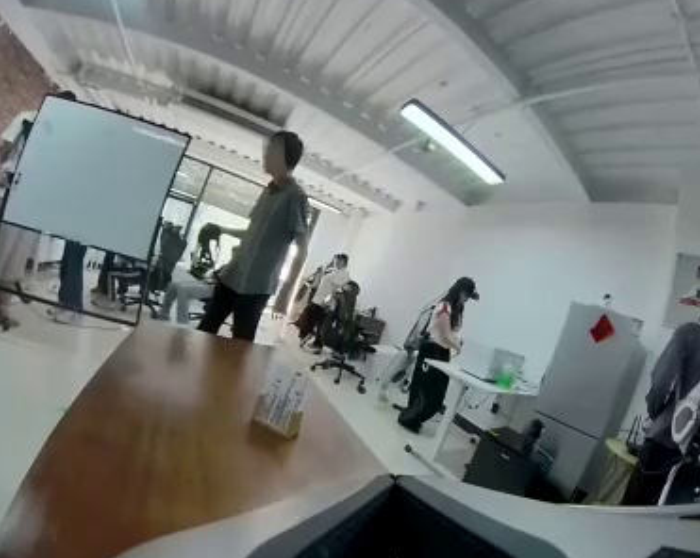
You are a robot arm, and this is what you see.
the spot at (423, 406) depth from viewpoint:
2.34 m
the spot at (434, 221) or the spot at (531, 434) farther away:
the spot at (434, 221)
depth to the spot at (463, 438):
2.51 m
